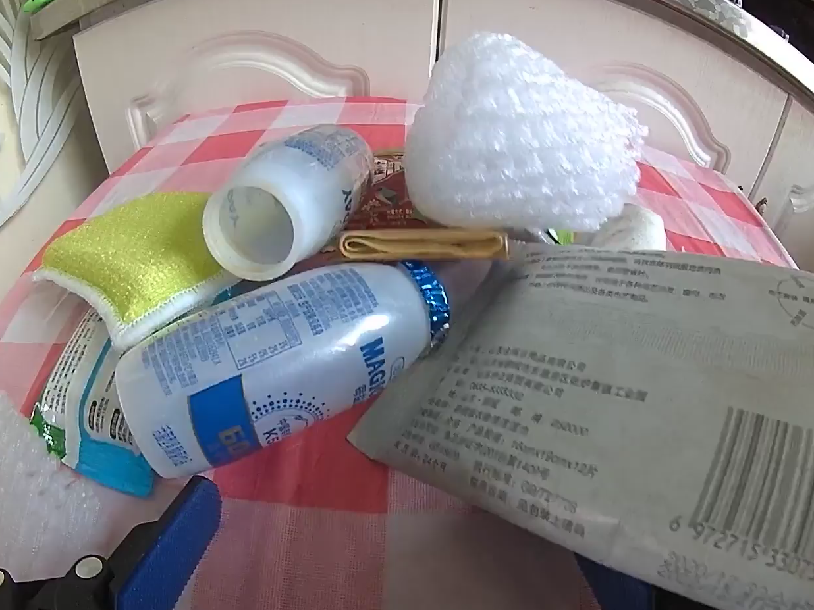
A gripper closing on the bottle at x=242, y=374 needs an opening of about 38 millimetres.
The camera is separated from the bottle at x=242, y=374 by 89 millimetres.
